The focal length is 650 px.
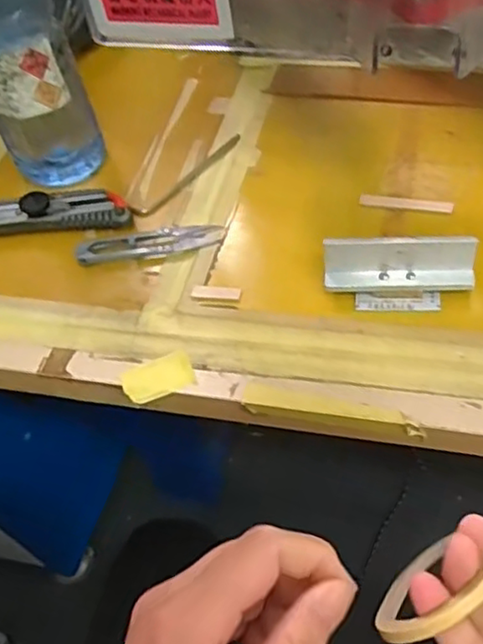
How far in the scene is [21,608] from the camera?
1.080m

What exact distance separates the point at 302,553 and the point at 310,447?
953 millimetres

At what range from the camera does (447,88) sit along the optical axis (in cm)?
56.3

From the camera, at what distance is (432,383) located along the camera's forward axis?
38.5 centimetres

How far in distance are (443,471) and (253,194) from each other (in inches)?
31.95

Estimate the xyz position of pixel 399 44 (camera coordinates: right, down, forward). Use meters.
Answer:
(0.100, -0.170, 0.411)

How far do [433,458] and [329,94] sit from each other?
75.2 centimetres

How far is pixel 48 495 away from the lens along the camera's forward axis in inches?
41.71

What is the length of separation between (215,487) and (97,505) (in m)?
0.219

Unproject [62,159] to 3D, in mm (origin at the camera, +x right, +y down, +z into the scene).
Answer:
(-138, -126, 555)

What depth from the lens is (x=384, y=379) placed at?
393 millimetres

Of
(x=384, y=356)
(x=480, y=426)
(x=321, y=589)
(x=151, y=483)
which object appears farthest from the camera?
(x=151, y=483)

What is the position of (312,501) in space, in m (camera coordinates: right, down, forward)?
(0.138, 0.345, 1.213)

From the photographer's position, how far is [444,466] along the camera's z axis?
3.729ft

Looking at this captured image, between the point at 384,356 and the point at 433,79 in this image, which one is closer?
the point at 384,356

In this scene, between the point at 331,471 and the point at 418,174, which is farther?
the point at 331,471

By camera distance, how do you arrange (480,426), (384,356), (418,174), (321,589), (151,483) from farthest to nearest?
(151,483) > (418,174) > (384,356) > (480,426) > (321,589)

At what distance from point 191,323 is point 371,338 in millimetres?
120

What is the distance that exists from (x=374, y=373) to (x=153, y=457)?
0.847 meters

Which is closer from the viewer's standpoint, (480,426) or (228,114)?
(480,426)

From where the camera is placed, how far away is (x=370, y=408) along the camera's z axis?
38.4 cm

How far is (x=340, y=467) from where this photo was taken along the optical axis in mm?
1191

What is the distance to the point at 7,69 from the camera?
1.579 ft
